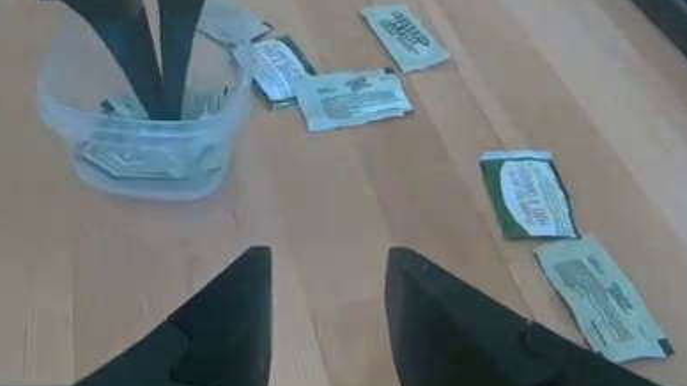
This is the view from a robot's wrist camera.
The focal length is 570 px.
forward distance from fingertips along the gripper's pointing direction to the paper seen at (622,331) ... 4.2 in
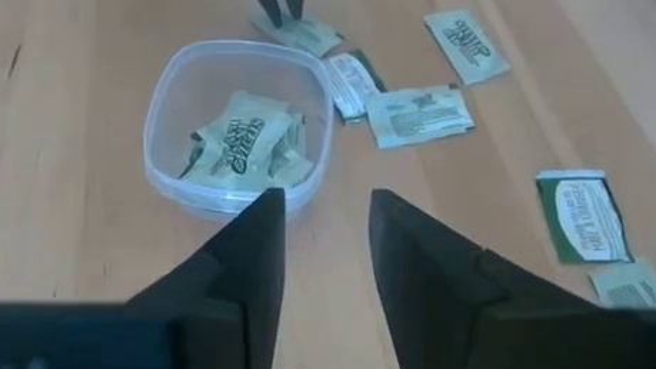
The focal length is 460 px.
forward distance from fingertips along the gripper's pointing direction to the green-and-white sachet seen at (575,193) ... 5.1 in
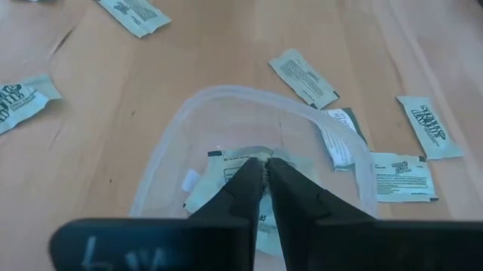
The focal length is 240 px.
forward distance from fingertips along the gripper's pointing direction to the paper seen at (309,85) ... 4.2 in
